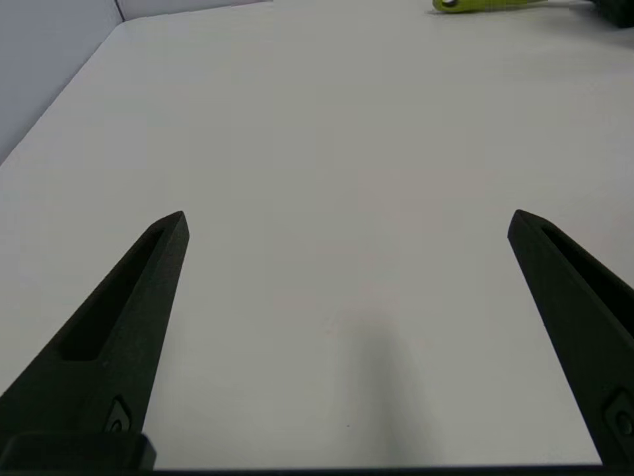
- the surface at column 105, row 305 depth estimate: 86 mm
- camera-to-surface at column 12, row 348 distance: 222 mm
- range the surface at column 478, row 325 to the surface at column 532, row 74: 266 mm
